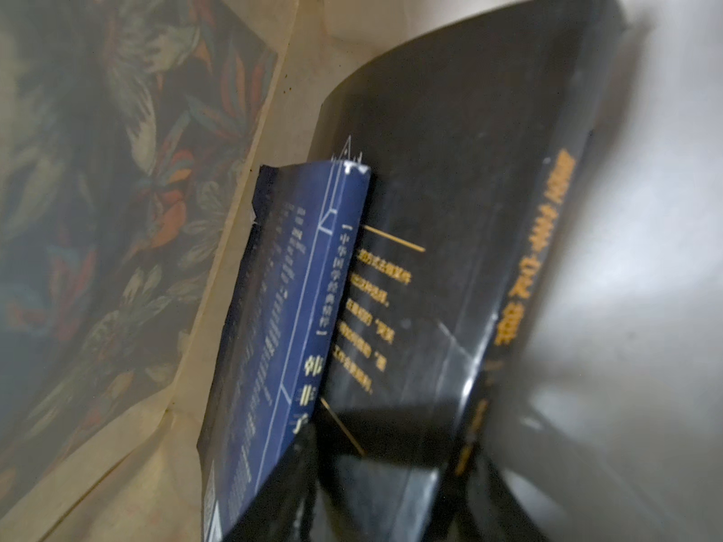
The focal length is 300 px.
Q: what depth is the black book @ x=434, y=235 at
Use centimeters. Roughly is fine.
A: 6 cm.
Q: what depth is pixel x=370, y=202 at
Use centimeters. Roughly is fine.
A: 9 cm.
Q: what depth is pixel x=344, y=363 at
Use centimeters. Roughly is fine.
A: 8 cm.
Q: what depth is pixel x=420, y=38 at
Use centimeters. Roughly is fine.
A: 8 cm.
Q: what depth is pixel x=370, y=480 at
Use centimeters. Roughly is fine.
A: 7 cm.
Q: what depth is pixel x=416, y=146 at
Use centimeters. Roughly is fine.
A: 7 cm.
